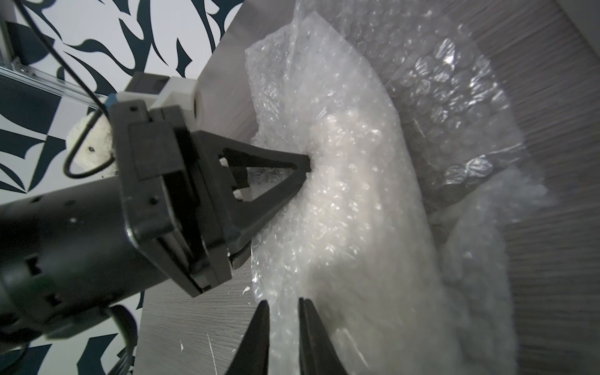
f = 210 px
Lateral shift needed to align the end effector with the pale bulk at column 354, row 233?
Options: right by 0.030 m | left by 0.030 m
right by 0.030 m
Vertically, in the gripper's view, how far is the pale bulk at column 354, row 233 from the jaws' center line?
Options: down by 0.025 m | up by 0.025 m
up by 0.025 m
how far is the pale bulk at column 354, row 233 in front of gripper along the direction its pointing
0.019 m.
